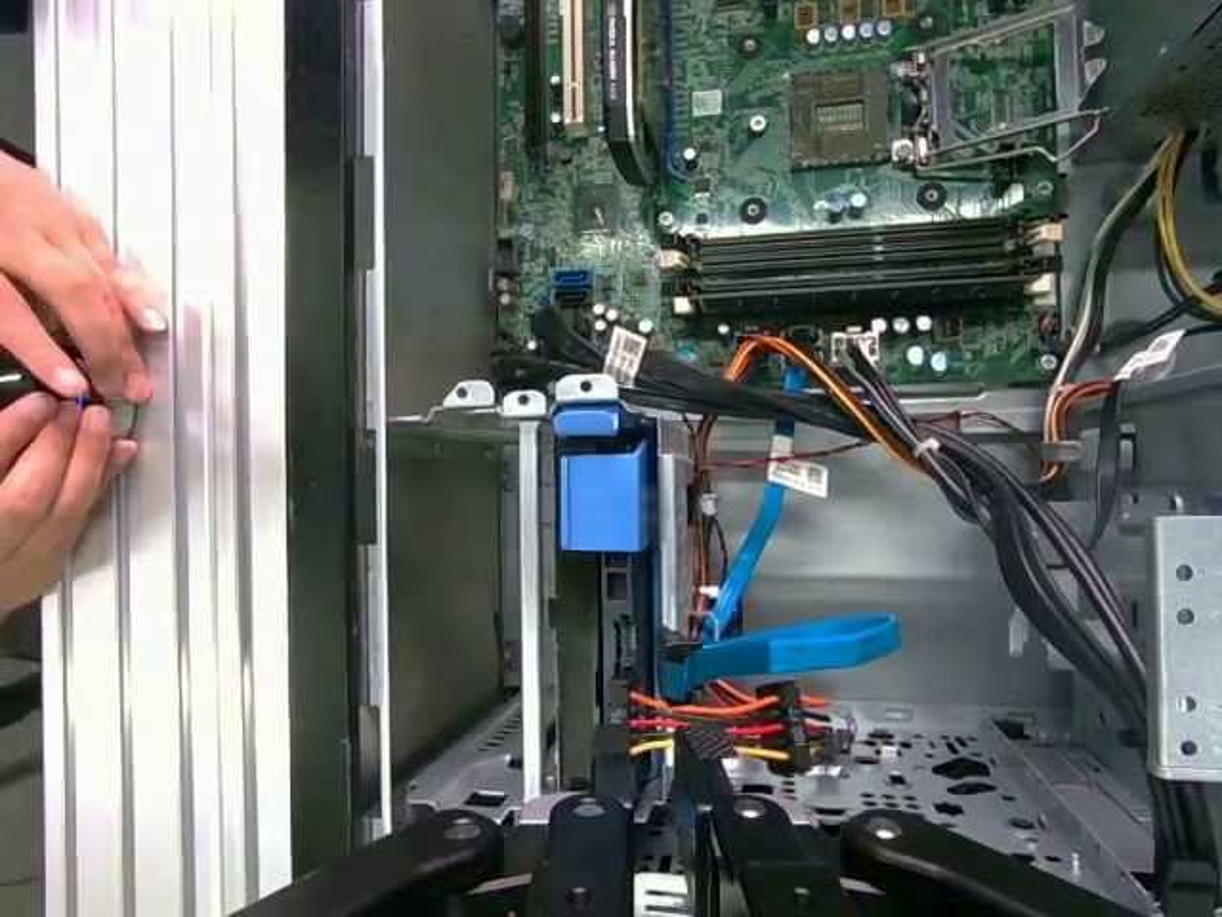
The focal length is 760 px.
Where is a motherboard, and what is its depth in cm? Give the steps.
Pixel: (841, 153)
Edge pixels: (499, 192), (1060, 192)
Apparent size = 1060 − 499 = 561 px
Real size ≈ 24.7 cm
Depth = focal length × real size / apparent size = 760 × 24.7 / 561 = 33.5 cm
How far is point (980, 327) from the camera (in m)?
0.319
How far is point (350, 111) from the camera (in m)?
0.210
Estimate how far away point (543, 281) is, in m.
0.360
